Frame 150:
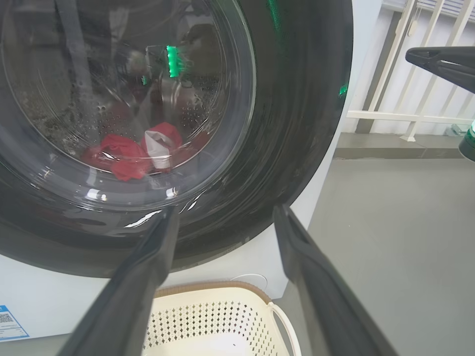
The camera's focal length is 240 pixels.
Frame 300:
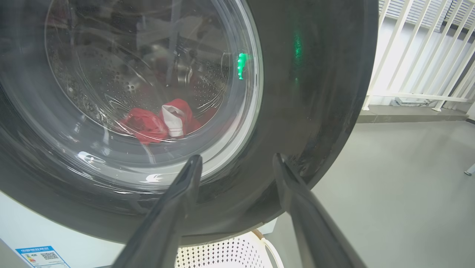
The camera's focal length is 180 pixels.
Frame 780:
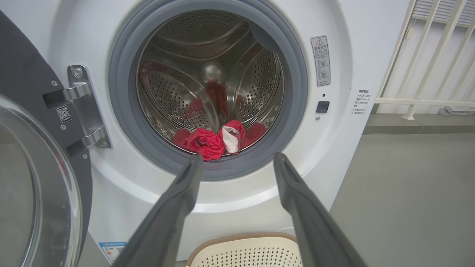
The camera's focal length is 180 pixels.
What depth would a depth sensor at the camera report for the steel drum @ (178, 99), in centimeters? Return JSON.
{"estimate_cm": 68.7}
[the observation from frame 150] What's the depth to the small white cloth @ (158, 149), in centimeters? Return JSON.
{"estimate_cm": 40.8}
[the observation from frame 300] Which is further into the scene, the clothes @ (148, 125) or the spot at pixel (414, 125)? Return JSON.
{"estimate": "spot at pixel (414, 125)"}
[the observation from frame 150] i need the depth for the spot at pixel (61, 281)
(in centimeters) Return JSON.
{"estimate_cm": 36.8}
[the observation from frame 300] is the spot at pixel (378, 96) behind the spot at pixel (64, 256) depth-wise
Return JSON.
{"estimate": true}
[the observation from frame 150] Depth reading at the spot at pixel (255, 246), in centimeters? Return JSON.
{"estimate_cm": 45.1}
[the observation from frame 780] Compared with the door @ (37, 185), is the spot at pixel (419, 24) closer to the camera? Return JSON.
{"estimate": false}
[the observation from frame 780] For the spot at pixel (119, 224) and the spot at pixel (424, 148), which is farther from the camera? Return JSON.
{"estimate": "spot at pixel (424, 148)"}
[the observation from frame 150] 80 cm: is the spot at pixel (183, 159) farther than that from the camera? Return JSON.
{"estimate": false}
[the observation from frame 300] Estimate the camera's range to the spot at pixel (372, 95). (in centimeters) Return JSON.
{"estimate_cm": 166.5}
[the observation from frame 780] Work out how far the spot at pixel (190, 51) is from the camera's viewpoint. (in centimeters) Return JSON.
{"estimate_cm": 59.2}
